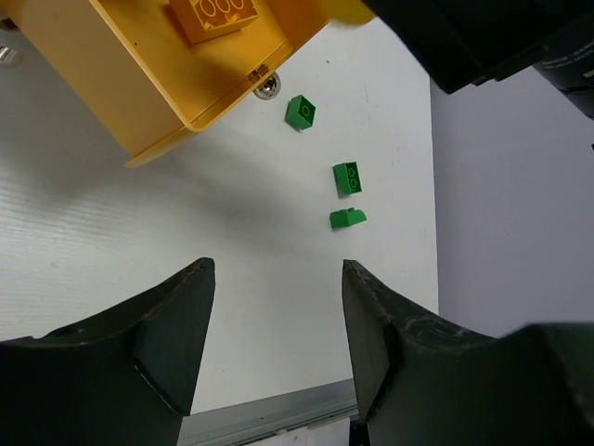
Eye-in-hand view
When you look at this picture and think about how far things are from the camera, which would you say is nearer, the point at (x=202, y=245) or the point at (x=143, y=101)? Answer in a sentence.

For the point at (x=202, y=245) versus the point at (x=143, y=101), closer to the camera is the point at (x=143, y=101).

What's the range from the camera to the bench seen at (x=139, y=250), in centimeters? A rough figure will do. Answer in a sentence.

The bench seen at (x=139, y=250) lies at roughly 33 cm from the camera.

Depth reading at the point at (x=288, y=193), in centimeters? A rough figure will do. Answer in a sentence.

The z-distance from the camera to the point at (x=288, y=193) is 48 cm.

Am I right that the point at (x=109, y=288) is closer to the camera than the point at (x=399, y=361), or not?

no

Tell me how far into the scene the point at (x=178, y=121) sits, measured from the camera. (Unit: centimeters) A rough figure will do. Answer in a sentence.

Seen from the camera, the point at (x=178, y=121) lies at a depth of 18 cm.

